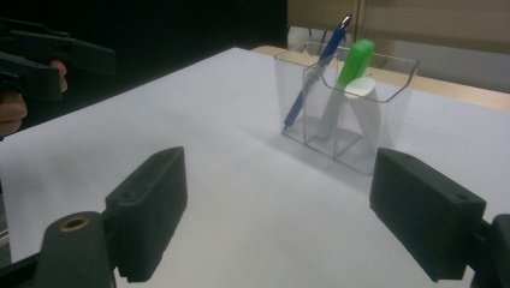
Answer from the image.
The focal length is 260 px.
[request] Suppose the fingers open to 0.3 inches. Is the green cap at (344, 84) too wide to slip between them? True or false?
[reply] True
[request] Which direction must the green cap at (344, 84) be moved, horizontally, to be centred in the photograph?
[reply] left
[request] the spot where the white tube at (367, 111) is: what camera-relative move (left/right, up/down, forward/back) gets the blue pen at (315, 75) there? (Unit: inches)
[reply] right: 1.5, then down: 1.5, then back: 0.9
